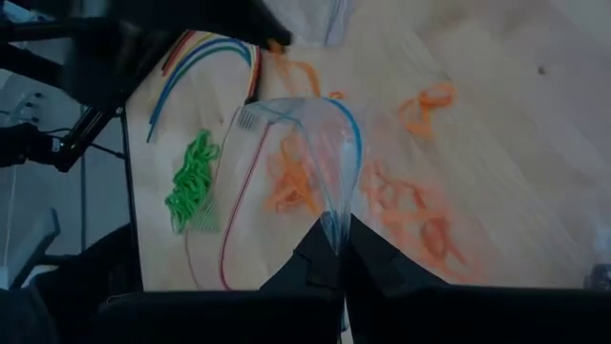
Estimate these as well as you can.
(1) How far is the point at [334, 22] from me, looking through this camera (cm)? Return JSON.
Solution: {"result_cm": 35.5}
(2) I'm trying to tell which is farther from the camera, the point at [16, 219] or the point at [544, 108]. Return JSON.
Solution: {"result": "point at [16, 219]"}
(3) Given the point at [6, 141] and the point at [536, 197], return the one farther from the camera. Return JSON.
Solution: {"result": "point at [6, 141]"}
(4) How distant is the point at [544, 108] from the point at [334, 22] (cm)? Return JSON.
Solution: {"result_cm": 23.1}
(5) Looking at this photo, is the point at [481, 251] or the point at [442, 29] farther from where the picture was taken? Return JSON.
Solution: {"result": "point at [442, 29]"}
